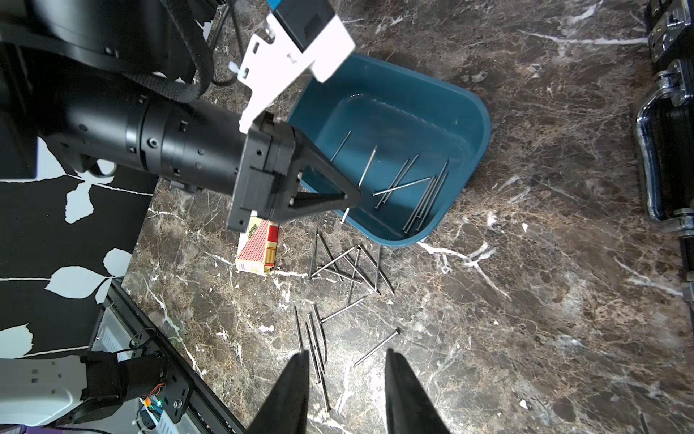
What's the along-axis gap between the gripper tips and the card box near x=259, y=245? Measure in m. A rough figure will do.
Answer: 0.27 m
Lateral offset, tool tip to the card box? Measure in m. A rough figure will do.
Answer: 0.14 m left
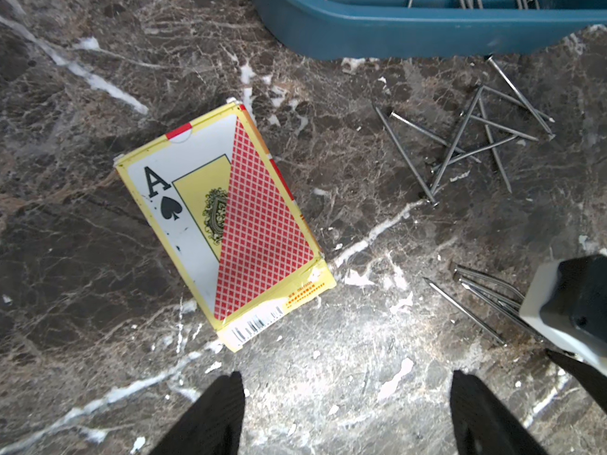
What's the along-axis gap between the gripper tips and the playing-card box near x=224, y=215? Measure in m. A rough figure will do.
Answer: 0.08 m
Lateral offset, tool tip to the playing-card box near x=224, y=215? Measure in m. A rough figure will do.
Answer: 0.06 m left
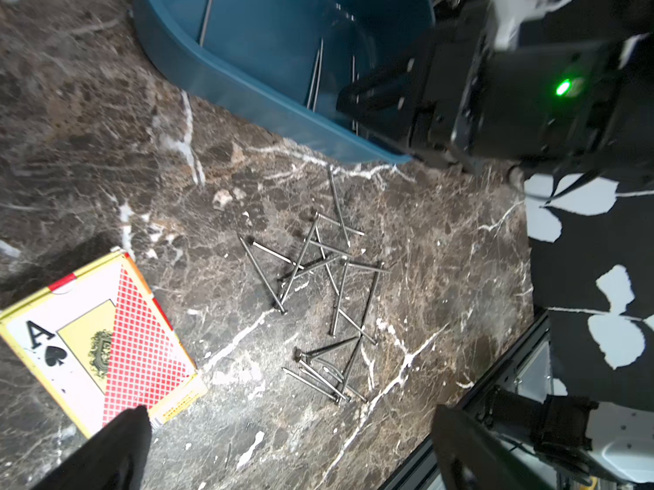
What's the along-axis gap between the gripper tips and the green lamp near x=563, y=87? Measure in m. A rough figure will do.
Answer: 0.10 m
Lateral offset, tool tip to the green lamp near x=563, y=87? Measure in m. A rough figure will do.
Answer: 0.13 m right
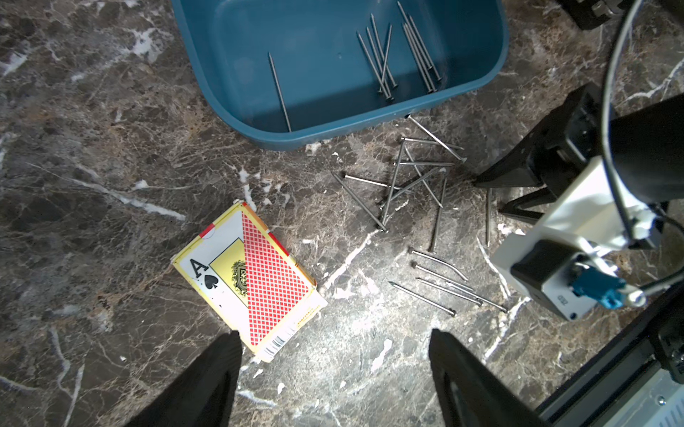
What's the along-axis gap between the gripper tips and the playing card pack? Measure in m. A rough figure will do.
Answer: 0.08 m
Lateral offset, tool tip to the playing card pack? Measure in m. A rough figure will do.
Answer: 0.07 m left
